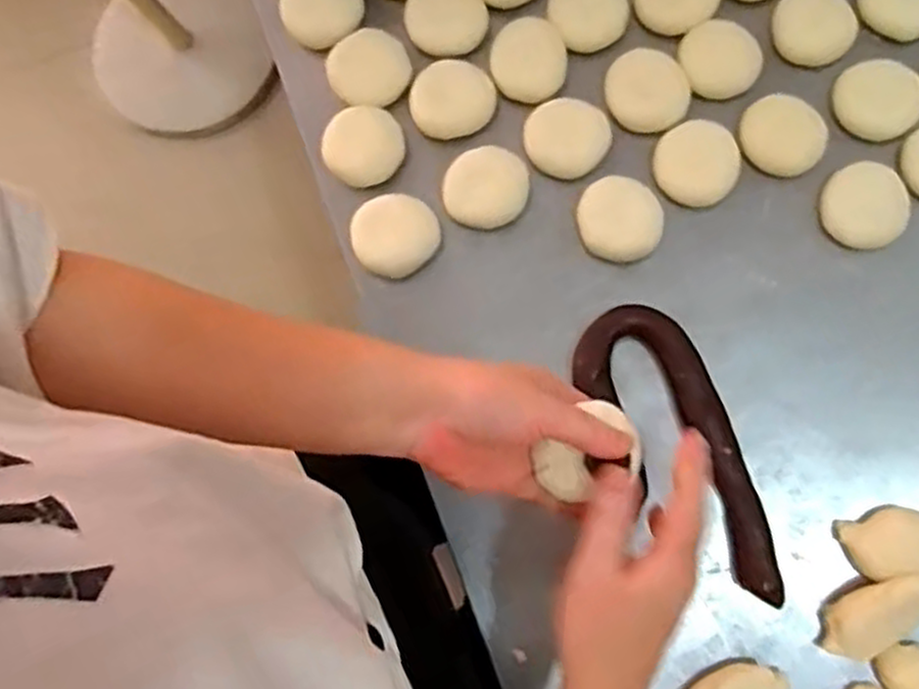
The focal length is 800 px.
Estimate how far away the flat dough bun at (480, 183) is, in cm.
61.2
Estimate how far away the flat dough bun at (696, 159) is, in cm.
60.9
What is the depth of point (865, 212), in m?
0.587
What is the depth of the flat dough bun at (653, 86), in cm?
62.3
